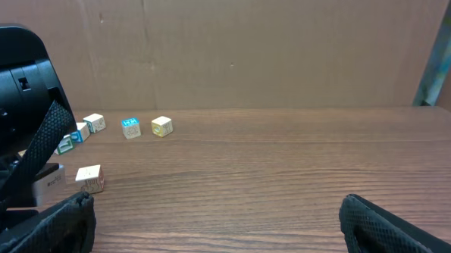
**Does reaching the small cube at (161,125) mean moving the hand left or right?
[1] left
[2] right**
1

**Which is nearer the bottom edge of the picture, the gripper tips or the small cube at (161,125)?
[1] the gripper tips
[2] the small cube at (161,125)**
1

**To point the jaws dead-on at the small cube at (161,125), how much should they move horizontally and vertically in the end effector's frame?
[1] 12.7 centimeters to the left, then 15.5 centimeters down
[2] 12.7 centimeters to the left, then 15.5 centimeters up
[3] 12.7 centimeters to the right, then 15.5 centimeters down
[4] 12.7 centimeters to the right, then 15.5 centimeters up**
1

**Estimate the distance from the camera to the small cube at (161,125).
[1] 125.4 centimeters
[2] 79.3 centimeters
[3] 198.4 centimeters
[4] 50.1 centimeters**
4

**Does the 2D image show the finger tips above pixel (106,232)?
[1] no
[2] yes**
2

